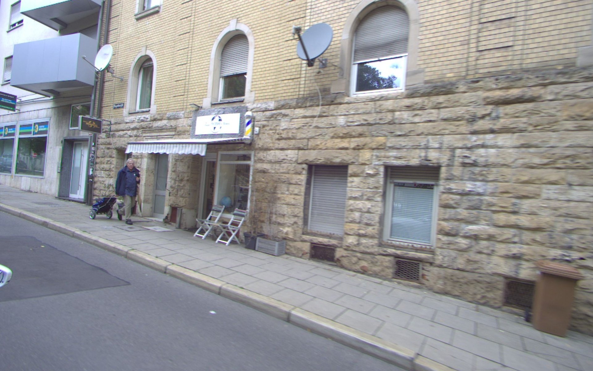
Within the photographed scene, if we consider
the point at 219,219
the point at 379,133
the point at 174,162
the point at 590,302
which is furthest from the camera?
the point at 174,162

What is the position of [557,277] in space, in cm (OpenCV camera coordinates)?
(348, 108, 409)

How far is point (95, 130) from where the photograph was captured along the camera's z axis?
10532 mm

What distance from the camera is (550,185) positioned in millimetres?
4625

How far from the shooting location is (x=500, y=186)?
4.93 metres

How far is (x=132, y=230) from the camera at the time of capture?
7.71m

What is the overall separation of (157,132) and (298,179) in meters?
5.40

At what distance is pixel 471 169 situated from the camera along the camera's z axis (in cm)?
513

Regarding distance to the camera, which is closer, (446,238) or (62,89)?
(446,238)

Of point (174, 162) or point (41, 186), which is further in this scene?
point (41, 186)

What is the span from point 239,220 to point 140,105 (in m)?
6.33

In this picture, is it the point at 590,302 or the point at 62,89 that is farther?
the point at 62,89

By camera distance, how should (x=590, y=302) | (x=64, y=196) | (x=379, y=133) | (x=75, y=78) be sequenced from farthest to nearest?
1. (x=64, y=196)
2. (x=75, y=78)
3. (x=379, y=133)
4. (x=590, y=302)

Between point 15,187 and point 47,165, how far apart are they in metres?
3.30

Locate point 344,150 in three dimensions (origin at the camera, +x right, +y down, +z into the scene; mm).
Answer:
(974, -864, 6373)

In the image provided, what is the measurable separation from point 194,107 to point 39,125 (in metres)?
10.3

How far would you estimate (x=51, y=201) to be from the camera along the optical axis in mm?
11546

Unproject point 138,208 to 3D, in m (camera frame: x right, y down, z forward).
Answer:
(-4.59, 0.42, 8.78)

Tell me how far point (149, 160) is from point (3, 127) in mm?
12507

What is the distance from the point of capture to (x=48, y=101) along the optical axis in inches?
536

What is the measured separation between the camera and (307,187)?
6.89 metres

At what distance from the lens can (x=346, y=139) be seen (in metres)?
6.32

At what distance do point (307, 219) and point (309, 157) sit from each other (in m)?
1.34
